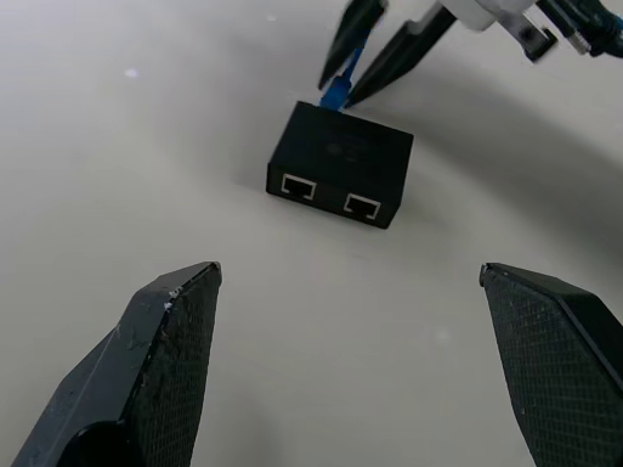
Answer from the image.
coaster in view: nope
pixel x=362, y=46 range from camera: 23.9 cm
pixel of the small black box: x=340, y=163
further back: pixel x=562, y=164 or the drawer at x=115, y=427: can't see any drawer
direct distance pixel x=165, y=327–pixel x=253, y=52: 21.1 cm
